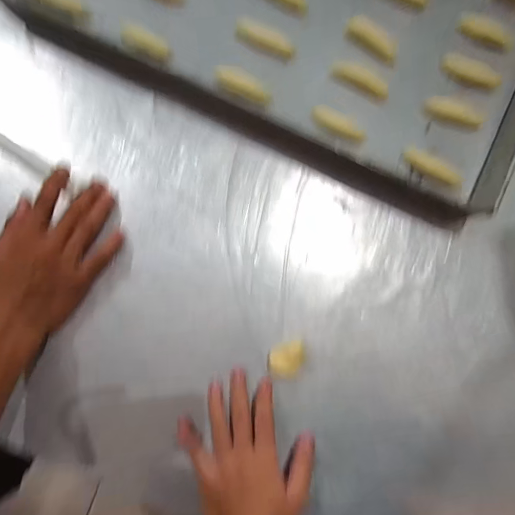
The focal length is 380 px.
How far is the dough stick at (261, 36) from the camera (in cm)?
45.2
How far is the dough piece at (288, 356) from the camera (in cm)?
41.2
